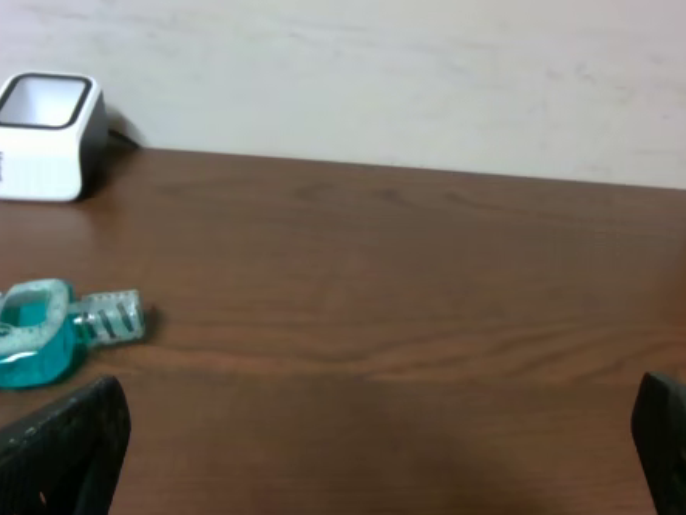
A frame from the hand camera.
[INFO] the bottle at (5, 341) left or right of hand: Left
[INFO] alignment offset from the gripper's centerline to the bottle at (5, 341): Left by 20 cm and down by 9 cm
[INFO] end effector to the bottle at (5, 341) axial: 14 cm
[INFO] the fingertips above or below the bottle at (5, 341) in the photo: Below
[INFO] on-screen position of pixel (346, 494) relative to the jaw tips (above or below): Below
